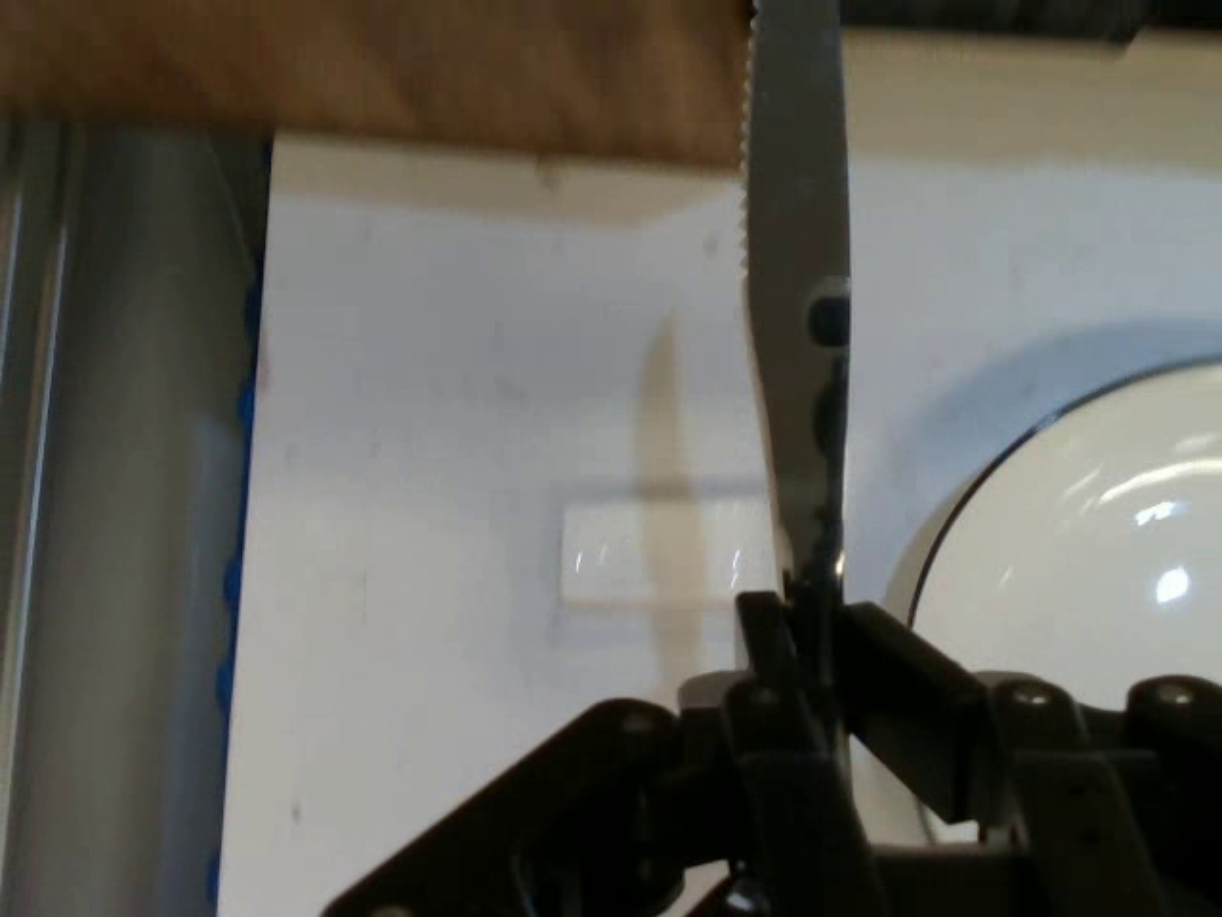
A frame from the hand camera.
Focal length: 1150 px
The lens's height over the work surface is 368 mm.
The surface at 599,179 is 0 mm above the work surface.
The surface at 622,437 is 0 mm above the work surface.
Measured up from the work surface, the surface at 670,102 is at 48 mm.
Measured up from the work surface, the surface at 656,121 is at 35 mm.
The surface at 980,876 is 255 mm above the work surface.
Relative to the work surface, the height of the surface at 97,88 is 35 mm.
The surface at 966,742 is 220 mm above the work surface.
